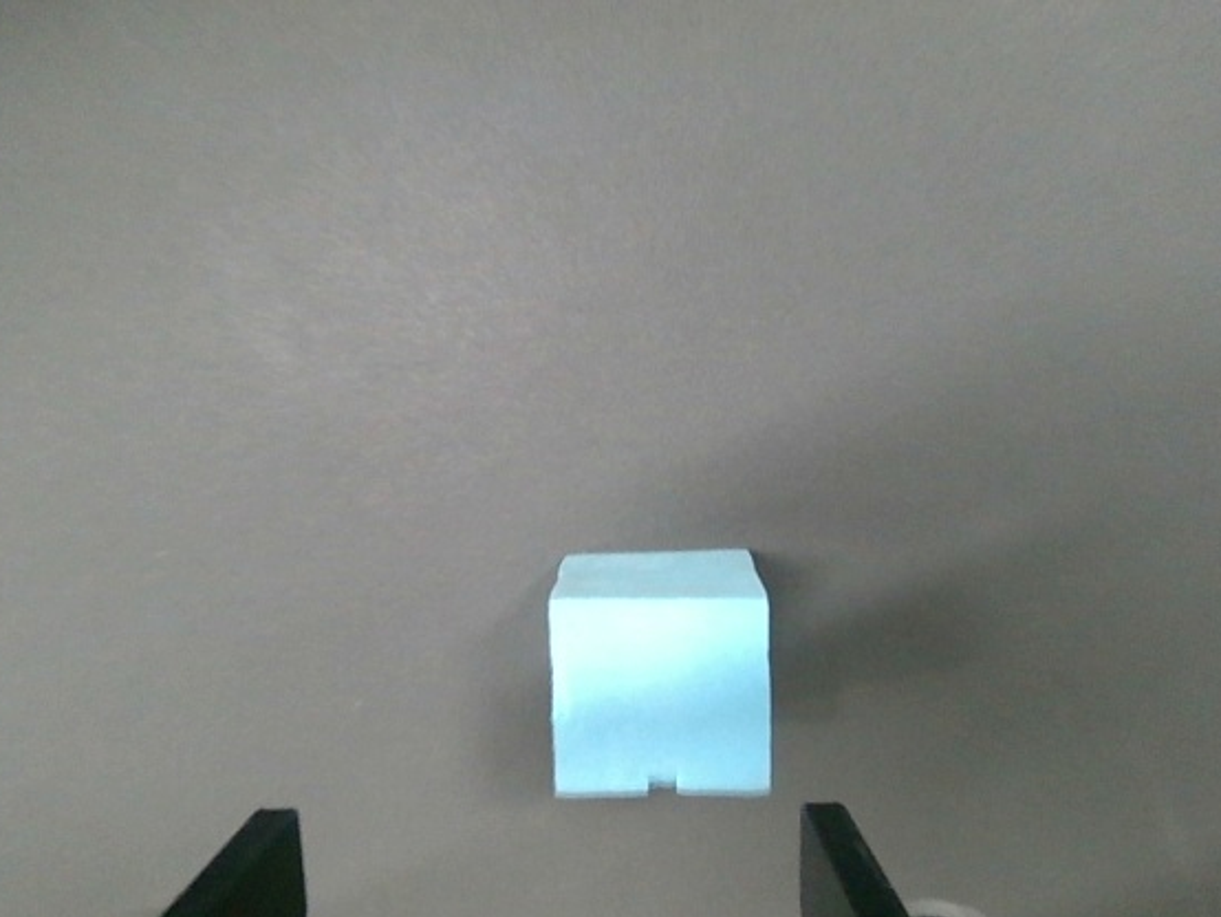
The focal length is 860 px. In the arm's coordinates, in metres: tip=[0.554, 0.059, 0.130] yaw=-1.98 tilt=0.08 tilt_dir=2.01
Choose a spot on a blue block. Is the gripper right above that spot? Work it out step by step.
Blue block: pixel (662, 675)
Where the gripper would land: (584, 733)
Error right in the image ~ 0.021 m
Error up in the image ~ 0.016 m
Image right, in the arm's axes = (cos(yaw), sin(yaw)) = (cos(-1.98), sin(-1.98)) = (-0.398, -0.917)
Image up, in the arm's axes = (-sin(yaw), cos(yaw)) = (0.917, -0.398)
Move = error right * image right + error up * image up = 0.021 * (-0.398, -0.917) + 0.016 * (0.917, -0.398) = (0.006, -0.026) m
New position = tip + move = (0.554, 0.059) + (0.006, -0.026) = (0.560, 0.033) m
Length of the move = sqrt(0.006**2 + (-0.026)**2) = 0.027 m
Lined up (within 0.02 m)? 0.027 >= 0.02, so no
